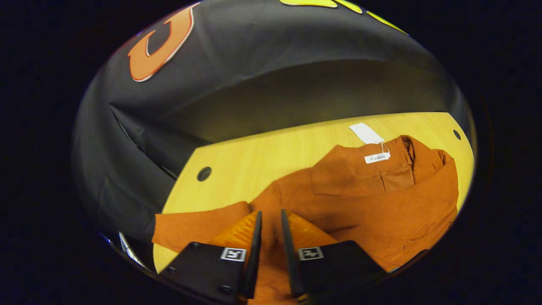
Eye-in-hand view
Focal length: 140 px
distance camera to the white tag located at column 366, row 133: 25.8 cm.
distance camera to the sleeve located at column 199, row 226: 22.6 cm.
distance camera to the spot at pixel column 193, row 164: 39.5 cm.
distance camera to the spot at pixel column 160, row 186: 43.4 cm.
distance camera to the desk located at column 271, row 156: 30.8 cm.
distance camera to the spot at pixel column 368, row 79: 19.1 cm.
